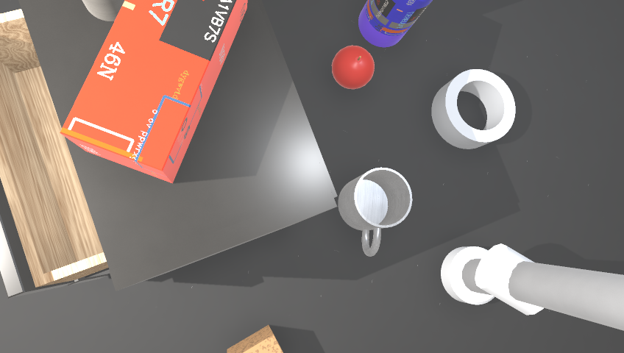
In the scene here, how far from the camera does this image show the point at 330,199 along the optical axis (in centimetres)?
37.9

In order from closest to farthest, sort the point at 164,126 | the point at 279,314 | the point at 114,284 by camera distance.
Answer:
1. the point at 164,126
2. the point at 114,284
3. the point at 279,314

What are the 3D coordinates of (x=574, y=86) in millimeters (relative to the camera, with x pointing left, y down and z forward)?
(-436, -150, 777)

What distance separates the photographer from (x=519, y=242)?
716 mm

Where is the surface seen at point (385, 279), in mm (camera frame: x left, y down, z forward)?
(-105, 148, 670)

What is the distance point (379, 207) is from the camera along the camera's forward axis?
0.68m

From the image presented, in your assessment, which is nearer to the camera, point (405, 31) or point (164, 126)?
point (164, 126)

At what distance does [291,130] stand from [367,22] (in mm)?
375

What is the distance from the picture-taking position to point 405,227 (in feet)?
2.26

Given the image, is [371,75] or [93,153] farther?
[371,75]

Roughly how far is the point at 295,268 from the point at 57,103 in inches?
15.27

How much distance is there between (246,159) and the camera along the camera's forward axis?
372 millimetres

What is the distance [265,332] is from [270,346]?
1.69 inches

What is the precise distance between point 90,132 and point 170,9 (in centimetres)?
9.9

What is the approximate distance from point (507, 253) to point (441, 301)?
0.16 m

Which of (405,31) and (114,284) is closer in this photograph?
(114,284)

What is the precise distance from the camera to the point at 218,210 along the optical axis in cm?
36.2

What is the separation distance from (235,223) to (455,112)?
1.423 ft

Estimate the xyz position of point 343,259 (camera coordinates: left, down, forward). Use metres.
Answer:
(-0.044, 0.118, 0.664)

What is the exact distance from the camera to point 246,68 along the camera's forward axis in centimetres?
38.4

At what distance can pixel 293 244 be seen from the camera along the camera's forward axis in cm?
65.5

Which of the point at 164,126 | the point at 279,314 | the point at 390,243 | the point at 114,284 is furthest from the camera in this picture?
the point at 390,243

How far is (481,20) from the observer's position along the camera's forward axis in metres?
0.77
